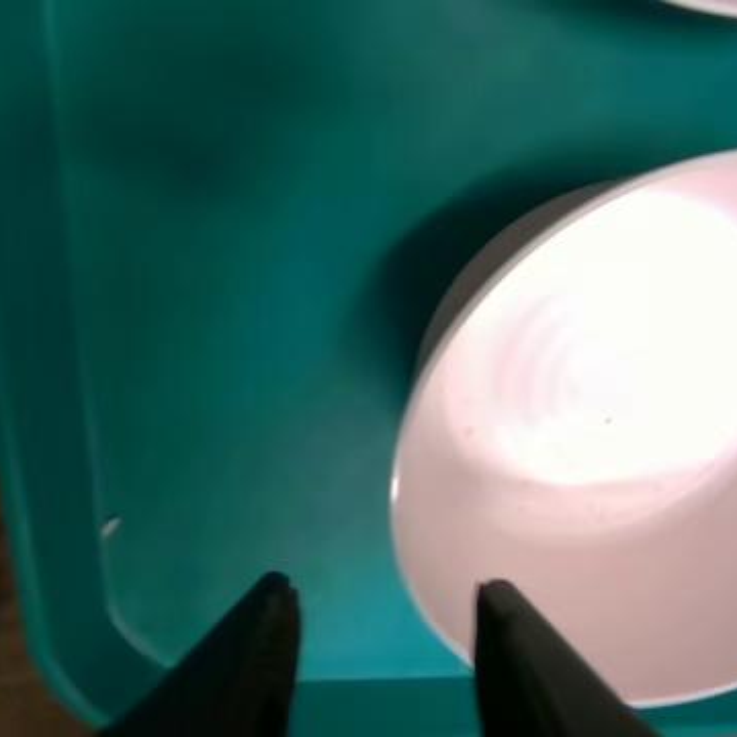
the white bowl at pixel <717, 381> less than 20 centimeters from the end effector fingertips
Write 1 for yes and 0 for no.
1

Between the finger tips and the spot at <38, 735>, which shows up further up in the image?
the finger tips

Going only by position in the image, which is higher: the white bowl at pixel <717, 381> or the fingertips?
the white bowl at pixel <717, 381>

